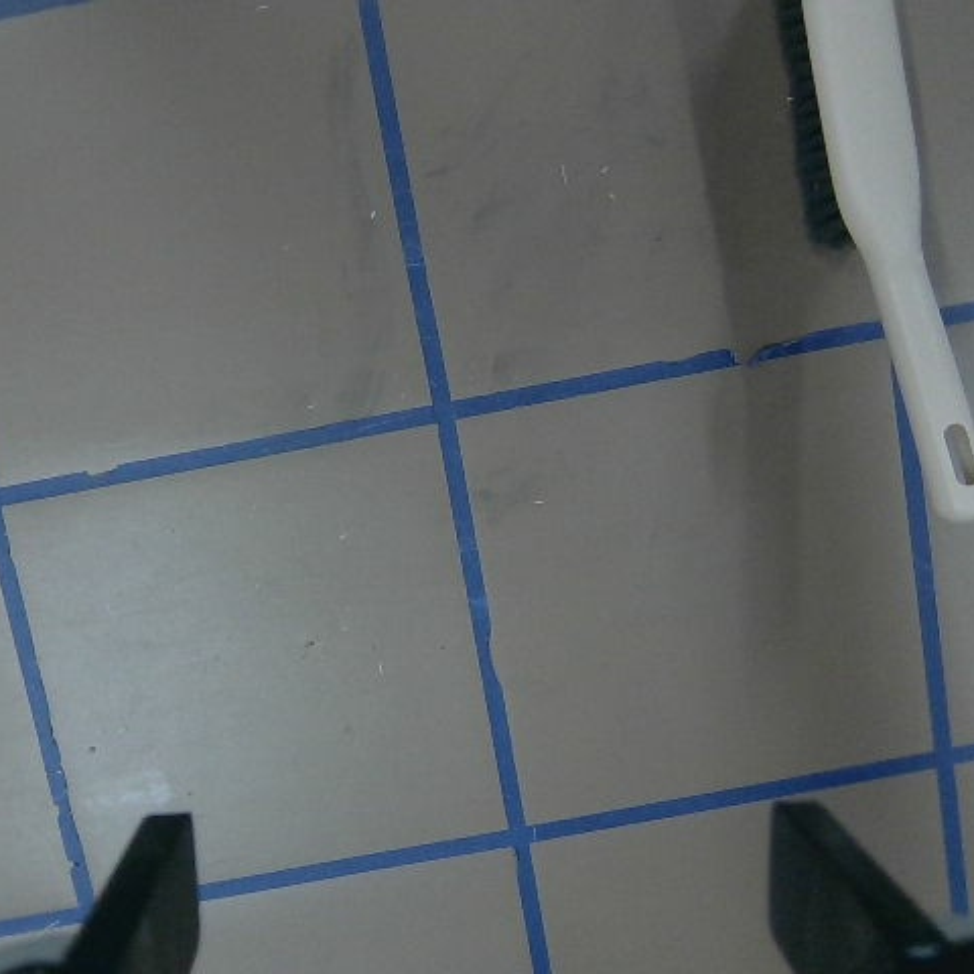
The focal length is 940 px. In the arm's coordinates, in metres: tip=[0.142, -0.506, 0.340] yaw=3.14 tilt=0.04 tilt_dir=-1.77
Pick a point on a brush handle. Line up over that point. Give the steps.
Brush handle: at (958, 485)
Spot straight below the gripper: (429, 559)
Gap right in the picture: about 0.229 m
Gap up in the picture: about 0.038 m
Picture right, in the arm's axes = (cos(yaw), sin(yaw)) = (cos(3.14), sin(3.14)) = (-1.000, 0.002)
Picture up, in the arm's axes = (-sin(yaw), cos(yaw)) = (-0.002, -1.000)
Move = gap right * picture right + gap up * picture up = 0.229 * (-1.000, 0.002) + 0.038 * (-0.002, -1.000) = (-0.229, -0.038) m
New position = tip + move = (0.142, -0.506) + (-0.229, -0.038) = (-0.087, -0.544) m
Distance to move = sqrt((-0.229)^2 + (-0.038)^2) = 0.232 m
Lined up before the move (within 0.02 m)? 0.232 >= 0.02, so no
